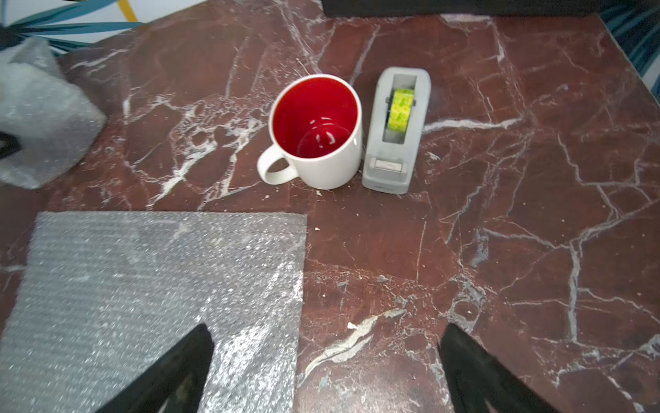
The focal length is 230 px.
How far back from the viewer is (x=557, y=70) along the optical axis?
0.264 metres

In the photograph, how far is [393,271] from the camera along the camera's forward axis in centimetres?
24.4

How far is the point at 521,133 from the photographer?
0.835 feet

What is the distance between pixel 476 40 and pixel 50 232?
63.6cm

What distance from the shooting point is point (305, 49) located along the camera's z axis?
336mm

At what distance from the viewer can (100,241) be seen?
317 mm

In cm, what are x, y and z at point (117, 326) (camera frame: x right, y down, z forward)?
(-25.2, 14.0, 28.3)

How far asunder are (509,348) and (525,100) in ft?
0.804

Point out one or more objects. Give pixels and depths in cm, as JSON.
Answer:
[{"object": "grey tape dispenser", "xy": [387, 167], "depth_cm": 22.7}]

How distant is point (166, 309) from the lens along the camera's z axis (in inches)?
10.90

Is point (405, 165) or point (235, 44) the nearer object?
point (405, 165)

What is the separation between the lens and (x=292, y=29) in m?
0.350

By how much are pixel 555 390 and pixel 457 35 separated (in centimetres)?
36.4

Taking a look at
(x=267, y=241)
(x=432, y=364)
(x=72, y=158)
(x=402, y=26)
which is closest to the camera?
(x=432, y=364)

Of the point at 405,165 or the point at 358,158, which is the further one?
the point at 358,158

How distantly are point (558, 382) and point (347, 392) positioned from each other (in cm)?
18.3

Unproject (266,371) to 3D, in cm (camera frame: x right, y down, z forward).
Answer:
(-6.0, 16.2, 24.1)

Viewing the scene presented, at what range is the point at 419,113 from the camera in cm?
23.3
